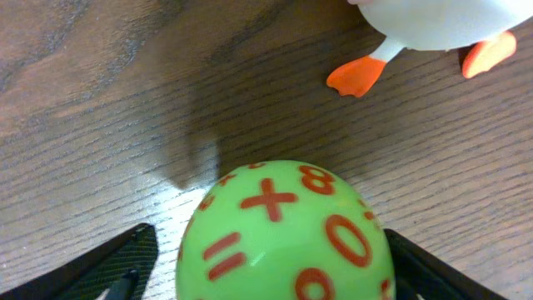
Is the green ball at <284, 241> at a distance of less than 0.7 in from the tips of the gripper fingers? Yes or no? No.
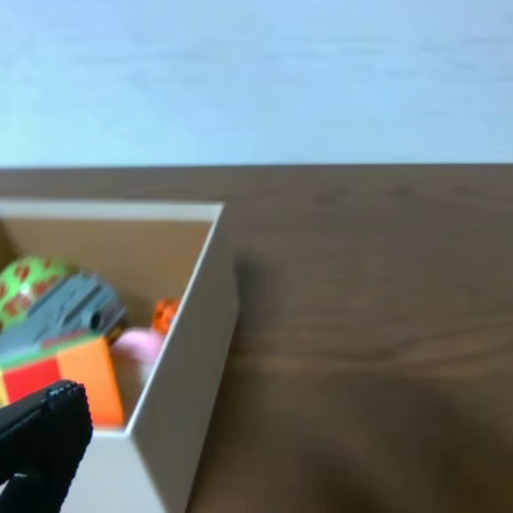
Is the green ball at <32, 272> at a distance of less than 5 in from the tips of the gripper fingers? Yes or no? No.
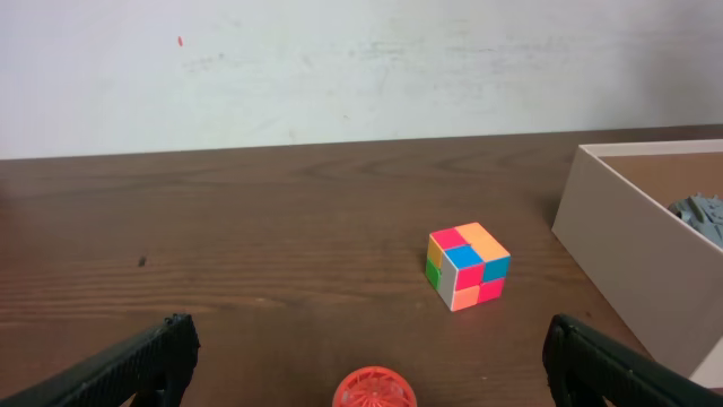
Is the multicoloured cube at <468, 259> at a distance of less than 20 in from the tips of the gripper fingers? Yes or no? Yes.
